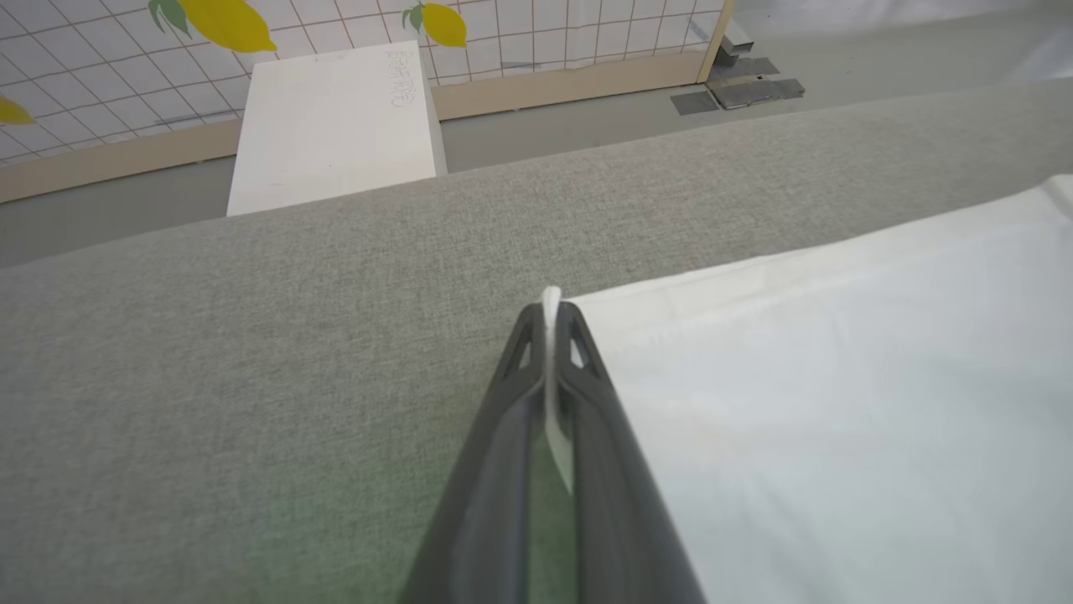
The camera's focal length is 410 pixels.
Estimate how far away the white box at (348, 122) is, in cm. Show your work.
Actual size ~ 23.0 cm
Endpoints: (239, 140), (434, 108)
Size in pixels = sqrt((434 - 239)**2 + (140 - 108)**2) = 198 px
Depth = focal length * actual size / size in pixels = 410 * 23.0 / 198 = 47.6 cm
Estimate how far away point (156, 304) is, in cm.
12.6
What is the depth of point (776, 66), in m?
0.770
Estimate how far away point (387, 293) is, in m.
0.124
